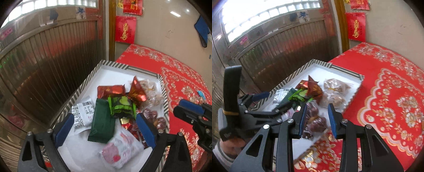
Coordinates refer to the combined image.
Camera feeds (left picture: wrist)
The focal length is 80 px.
Compute the depth of point 62,97 in camera coordinates. Give it in centimetres. Round it. Answer in JSON.
Answer:
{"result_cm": 41}
Of the pink-and-white strawberry packet at 120,149 and the dark green packet at 103,121, which is a longer way from the camera? Answer in JSON.
Answer:
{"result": "dark green packet"}
What is the distance between the camera and the red foil pouch at 136,91 in centimetres? Round it. Answer in JSON.
Answer:
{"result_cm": 15}
farther from camera: the white barcode packet at 83,112 or point 170,90? Answer in JSON.
Answer:
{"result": "point 170,90"}
How far does the lime-and-black packet at 122,106 lie from the point of view of this shot in centimetres? Round it. Answer in JSON.
Answer:
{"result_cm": 16}
